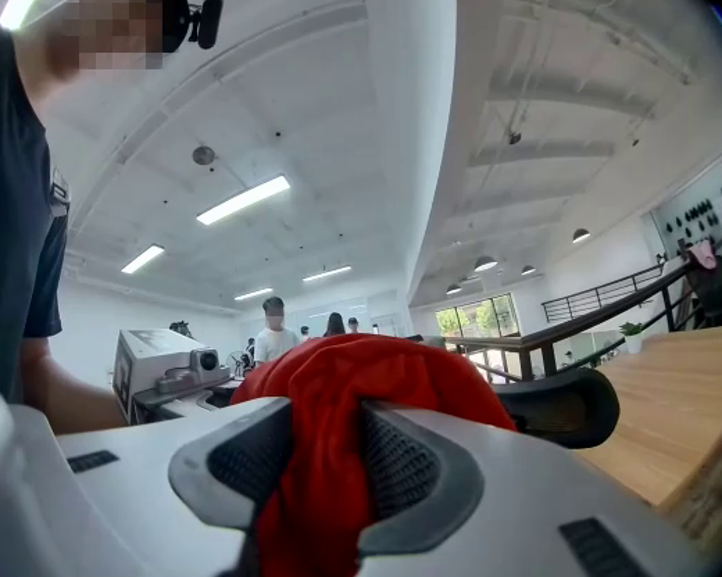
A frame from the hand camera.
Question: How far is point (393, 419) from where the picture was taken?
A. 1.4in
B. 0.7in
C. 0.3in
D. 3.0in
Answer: D.

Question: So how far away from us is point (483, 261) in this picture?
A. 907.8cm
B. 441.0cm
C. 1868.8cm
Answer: B.

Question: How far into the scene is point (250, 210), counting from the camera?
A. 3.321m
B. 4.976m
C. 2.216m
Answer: A.

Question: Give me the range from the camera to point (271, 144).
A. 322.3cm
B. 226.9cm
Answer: B.

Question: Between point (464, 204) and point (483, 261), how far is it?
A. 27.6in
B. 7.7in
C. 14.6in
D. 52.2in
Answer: D.

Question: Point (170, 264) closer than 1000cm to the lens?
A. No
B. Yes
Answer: B.

